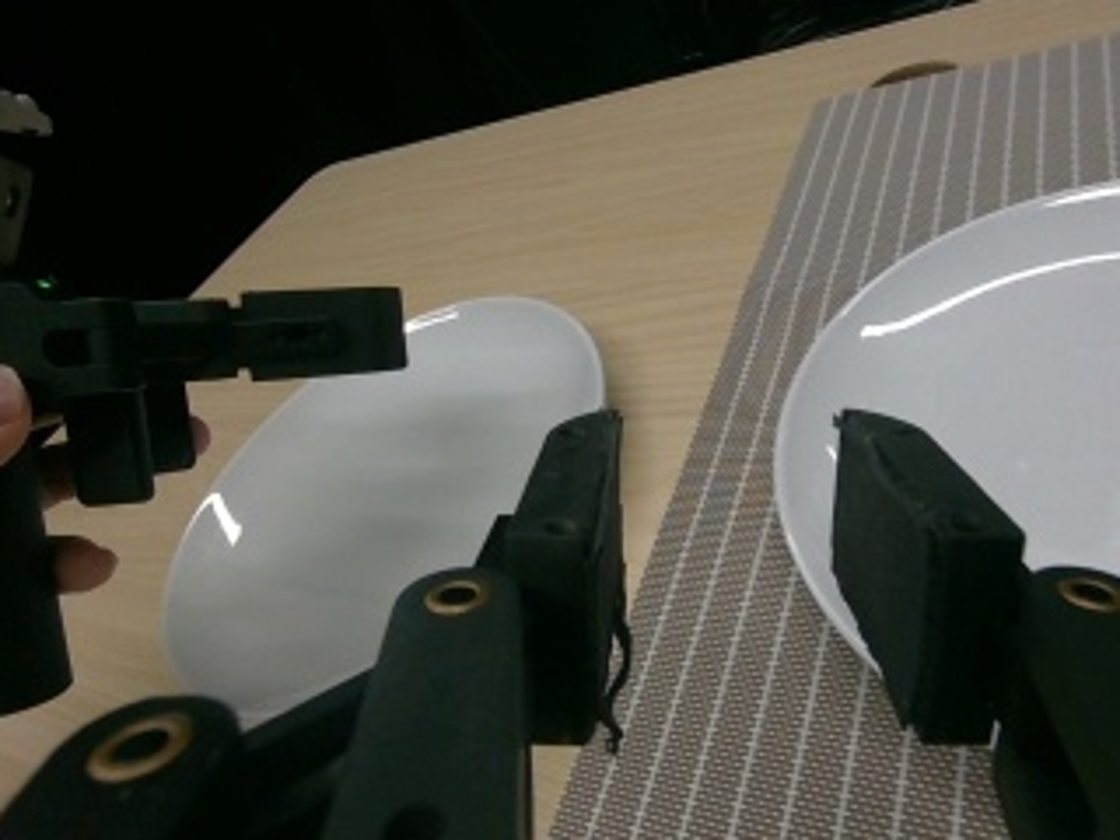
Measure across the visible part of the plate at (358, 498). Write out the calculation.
Real span: about 19.6 cm
Edges: (183, 683), (548, 306)
Apparent span = sqrt((548 - 183)^2 + (683 - 306)^2) = 525 px
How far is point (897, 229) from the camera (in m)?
0.317
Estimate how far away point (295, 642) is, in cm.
27.8
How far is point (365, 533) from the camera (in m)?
0.312
